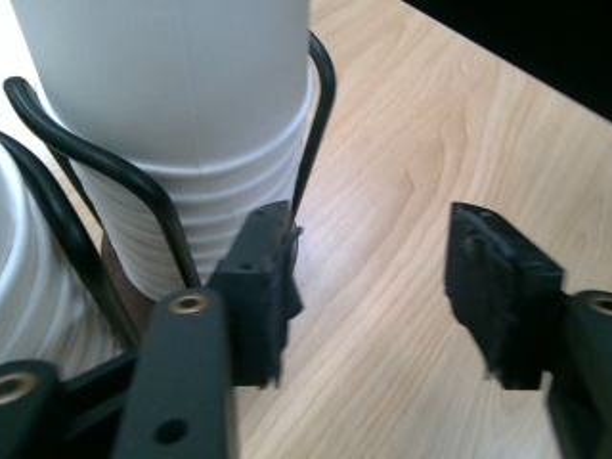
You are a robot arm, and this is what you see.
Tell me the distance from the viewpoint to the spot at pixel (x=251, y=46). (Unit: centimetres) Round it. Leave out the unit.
10
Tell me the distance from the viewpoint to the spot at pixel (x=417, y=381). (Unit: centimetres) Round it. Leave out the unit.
22
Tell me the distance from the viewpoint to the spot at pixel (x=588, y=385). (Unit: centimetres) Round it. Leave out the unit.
6
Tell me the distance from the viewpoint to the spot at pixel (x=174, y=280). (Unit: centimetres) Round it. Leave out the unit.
18
